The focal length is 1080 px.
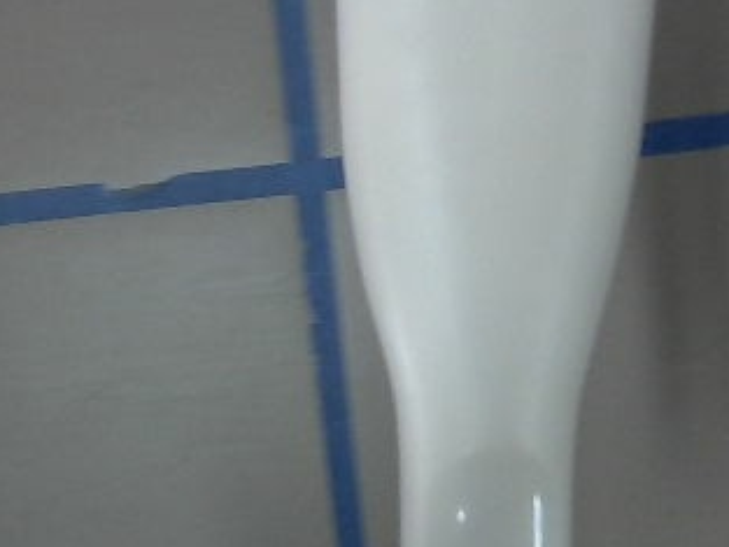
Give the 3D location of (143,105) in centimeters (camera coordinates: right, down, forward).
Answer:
(-6.7, -5.1, 33.3)

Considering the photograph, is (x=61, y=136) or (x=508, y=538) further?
(x=61, y=136)

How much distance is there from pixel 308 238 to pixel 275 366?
0.04 m

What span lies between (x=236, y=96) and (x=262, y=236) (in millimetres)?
43

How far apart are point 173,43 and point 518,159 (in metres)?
0.21

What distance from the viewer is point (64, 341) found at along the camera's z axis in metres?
0.35

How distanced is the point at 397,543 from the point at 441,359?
22.6 centimetres

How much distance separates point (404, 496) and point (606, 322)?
0.19 metres

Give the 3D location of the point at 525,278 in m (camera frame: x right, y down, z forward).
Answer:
(0.021, 0.001, 0.143)

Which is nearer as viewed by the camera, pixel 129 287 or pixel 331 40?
pixel 331 40

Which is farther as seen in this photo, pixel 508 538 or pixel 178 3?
pixel 178 3

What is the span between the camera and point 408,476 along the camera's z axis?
0.15m

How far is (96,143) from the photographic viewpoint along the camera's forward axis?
0.34m

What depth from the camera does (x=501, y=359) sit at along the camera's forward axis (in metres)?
0.14

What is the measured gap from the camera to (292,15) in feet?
1.06

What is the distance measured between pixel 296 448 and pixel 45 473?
0.09 metres

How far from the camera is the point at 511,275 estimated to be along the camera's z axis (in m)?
0.14

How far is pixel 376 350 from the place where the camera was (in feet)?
1.12

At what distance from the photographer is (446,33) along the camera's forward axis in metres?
0.14

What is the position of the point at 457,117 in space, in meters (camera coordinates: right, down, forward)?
(0.012, -0.020, 0.142)

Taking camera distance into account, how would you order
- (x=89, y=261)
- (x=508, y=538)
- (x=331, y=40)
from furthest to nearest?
(x=89, y=261)
(x=331, y=40)
(x=508, y=538)

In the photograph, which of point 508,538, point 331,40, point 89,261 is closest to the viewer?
point 508,538

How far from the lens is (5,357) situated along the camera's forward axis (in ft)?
1.17
